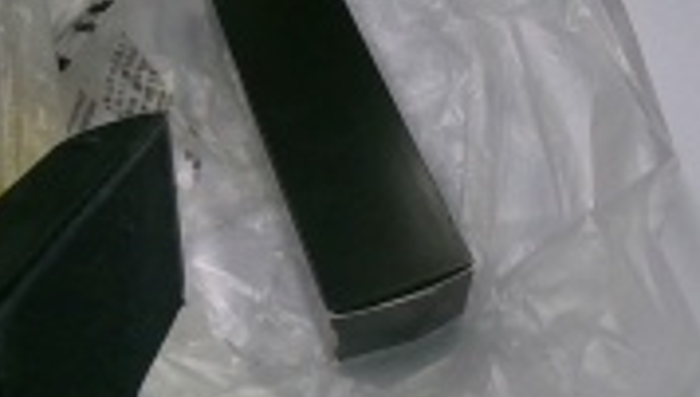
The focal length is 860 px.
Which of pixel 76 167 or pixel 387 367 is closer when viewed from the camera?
pixel 76 167

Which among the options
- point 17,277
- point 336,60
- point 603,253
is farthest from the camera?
point 336,60

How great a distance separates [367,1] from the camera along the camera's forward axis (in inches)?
15.42

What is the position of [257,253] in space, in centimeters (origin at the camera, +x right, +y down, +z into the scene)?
(-3.4, 2.0, 33.2)

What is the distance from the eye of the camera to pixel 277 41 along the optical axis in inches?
12.47

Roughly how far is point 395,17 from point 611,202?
168mm

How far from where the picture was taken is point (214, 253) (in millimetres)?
334

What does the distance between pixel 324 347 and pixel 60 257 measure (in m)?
0.234

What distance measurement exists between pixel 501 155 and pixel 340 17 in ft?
0.288

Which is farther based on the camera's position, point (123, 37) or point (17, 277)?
point (123, 37)

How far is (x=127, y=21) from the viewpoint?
358mm

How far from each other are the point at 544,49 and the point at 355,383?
6.87 inches

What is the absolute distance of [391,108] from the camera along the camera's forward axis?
0.299 meters

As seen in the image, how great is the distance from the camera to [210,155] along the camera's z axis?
353 mm

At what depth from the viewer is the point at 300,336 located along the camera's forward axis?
12.32 inches

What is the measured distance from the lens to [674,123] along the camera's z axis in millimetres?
363

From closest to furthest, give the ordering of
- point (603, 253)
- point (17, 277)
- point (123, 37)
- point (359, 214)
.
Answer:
point (17, 277) → point (603, 253) → point (359, 214) → point (123, 37)

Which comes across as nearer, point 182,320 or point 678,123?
point 182,320

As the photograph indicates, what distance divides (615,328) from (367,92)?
0.394 feet

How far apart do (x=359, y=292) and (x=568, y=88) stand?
153mm

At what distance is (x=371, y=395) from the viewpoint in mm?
274

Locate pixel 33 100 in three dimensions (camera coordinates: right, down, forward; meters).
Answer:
(-0.099, -0.032, 0.276)

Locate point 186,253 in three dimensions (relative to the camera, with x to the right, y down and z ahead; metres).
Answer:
(-0.061, 0.020, 0.336)
